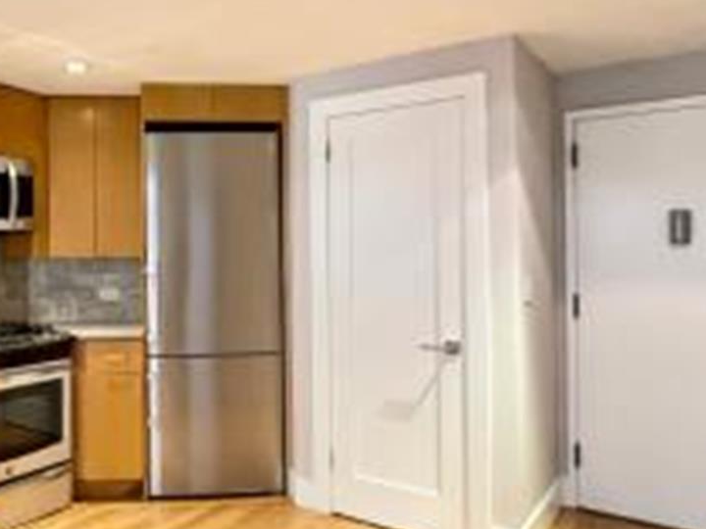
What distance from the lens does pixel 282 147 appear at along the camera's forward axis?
395cm

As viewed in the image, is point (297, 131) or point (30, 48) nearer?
point (30, 48)

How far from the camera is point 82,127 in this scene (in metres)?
3.90

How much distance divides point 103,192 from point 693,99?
2.94 meters

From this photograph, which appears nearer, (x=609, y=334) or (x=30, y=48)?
(x=30, y=48)

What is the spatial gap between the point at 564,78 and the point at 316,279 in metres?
1.62

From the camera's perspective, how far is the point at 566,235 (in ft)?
13.2

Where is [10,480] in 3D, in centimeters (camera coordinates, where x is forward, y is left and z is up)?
(328, 166, -106)

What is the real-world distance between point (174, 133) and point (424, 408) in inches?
73.9

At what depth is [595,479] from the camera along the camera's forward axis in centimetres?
401

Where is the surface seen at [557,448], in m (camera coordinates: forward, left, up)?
(4.06, -1.00, -0.94)

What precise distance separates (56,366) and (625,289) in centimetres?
285

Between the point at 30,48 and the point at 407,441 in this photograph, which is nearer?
the point at 30,48

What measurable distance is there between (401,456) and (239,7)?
2.19 meters

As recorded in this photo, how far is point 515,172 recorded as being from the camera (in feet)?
10.9

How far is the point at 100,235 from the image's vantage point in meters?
3.92

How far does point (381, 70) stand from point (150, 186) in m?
1.32

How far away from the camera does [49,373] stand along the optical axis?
11.5 ft

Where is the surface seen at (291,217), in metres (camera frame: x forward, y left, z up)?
(3.94, 0.35, 0.25)

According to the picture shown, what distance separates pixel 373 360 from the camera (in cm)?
366

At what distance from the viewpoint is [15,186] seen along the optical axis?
3.58 metres
